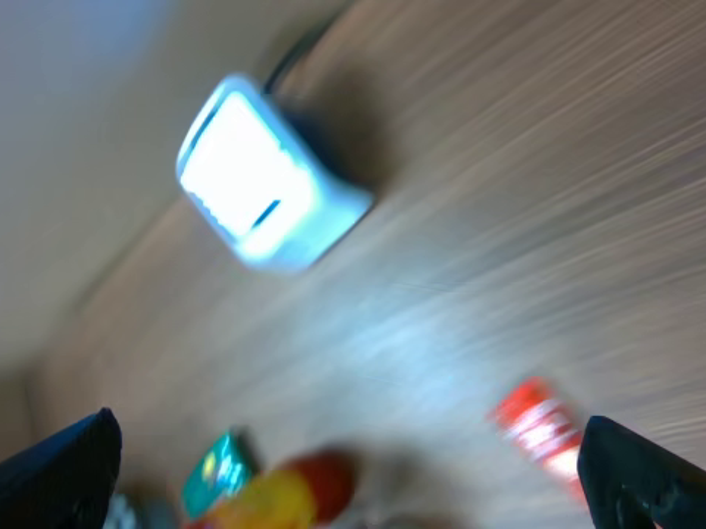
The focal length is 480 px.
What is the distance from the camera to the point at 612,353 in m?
0.266

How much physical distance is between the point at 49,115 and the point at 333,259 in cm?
24.2

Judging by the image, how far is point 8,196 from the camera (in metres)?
0.427

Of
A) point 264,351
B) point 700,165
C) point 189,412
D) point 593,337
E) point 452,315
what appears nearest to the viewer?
point 700,165

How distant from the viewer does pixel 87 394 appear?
27.94 inches

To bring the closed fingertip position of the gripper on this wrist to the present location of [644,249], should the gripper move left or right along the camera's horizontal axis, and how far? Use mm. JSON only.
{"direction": "right", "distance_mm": 157}

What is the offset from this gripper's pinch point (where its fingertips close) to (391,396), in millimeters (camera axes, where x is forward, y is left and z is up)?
(267, -30, -65)

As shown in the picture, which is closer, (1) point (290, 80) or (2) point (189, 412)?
(1) point (290, 80)

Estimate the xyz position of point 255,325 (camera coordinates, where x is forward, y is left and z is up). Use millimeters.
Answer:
(459, 94, -59)

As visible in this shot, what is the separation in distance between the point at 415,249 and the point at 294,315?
0.138 metres

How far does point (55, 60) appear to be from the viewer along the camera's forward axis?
0.312m

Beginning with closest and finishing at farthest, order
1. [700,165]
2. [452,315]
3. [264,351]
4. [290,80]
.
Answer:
[700,165] → [452,315] → [290,80] → [264,351]

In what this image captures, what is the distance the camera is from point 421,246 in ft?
1.117

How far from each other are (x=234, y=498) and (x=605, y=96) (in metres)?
0.353

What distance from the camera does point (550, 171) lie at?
282 millimetres

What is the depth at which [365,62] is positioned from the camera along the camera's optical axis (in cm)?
36.1

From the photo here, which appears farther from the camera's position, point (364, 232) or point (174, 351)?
point (174, 351)

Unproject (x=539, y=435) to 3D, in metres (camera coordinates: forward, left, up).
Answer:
(0.281, -0.110, -0.101)

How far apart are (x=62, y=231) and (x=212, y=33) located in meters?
0.310

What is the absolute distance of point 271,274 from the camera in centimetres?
44.0

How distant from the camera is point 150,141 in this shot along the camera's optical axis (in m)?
0.430

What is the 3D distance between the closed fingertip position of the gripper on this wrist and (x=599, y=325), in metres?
0.224

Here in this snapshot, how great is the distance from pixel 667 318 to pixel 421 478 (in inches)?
7.82

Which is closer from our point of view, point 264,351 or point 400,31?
point 400,31

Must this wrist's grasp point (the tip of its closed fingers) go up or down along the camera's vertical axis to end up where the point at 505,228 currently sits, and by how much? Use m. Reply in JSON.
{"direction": "up", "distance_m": 0.057}

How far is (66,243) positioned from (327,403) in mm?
369

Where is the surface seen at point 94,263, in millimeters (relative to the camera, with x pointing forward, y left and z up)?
(620, 338, 1)
